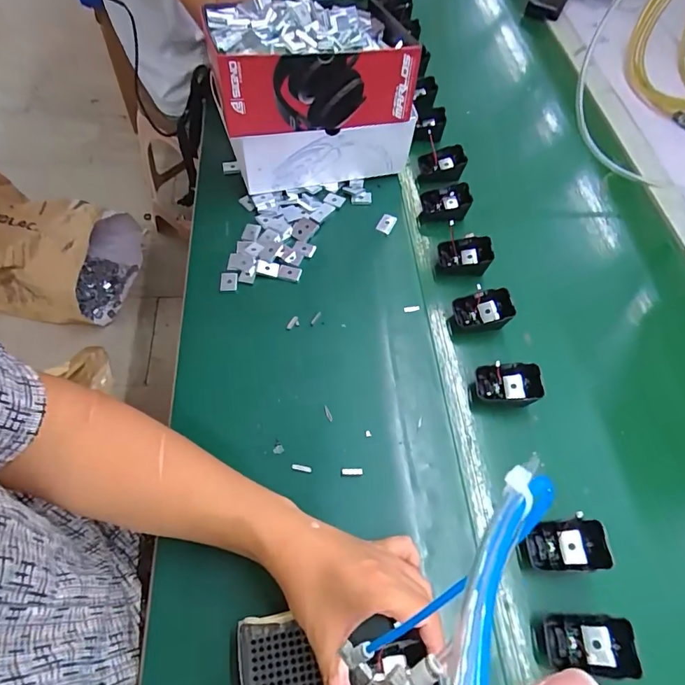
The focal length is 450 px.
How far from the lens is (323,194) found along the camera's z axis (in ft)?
2.114

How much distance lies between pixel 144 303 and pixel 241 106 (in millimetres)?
1035

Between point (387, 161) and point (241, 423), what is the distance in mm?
422

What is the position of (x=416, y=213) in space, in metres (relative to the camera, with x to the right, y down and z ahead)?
(0.110, -0.192, 0.662)

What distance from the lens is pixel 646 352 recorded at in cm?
57.8

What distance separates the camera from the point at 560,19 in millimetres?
1013

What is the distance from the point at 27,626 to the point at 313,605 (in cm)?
18.6

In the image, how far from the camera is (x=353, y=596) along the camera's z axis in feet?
1.120

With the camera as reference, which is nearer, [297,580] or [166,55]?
[297,580]

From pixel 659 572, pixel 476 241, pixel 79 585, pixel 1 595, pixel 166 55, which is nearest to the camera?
pixel 1 595

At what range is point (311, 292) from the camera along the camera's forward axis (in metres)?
0.562

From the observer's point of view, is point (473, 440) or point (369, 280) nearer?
point (473, 440)

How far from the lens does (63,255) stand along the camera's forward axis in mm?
1175

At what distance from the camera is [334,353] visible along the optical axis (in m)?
0.525

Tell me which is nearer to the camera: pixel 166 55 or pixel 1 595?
pixel 1 595

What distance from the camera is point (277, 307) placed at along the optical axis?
0.548 meters

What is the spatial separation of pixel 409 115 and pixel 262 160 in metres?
0.202

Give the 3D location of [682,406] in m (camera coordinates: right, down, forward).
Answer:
(0.372, 0.070, 0.491)

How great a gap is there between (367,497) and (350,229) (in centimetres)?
35.5

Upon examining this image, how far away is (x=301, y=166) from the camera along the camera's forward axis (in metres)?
0.598

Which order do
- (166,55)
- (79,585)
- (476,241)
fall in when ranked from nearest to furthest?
(79,585) → (476,241) → (166,55)

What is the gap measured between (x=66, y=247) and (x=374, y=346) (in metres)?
1.027

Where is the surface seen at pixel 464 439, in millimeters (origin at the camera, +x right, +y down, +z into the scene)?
(133, 106, 489)
